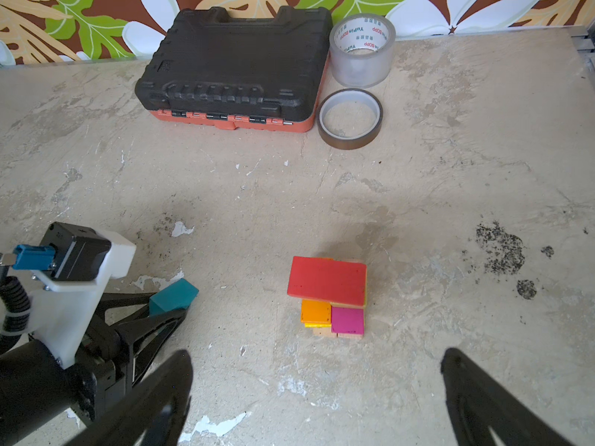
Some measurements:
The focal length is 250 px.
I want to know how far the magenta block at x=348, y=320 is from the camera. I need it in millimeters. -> 224 millimeters
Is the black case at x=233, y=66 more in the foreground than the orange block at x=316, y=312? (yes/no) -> No
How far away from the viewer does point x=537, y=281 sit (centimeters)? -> 24.1 centimeters
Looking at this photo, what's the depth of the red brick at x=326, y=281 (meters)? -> 0.198 meters
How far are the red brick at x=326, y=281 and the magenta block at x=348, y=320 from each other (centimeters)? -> 5.2 centimeters
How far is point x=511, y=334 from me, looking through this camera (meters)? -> 0.230 meters
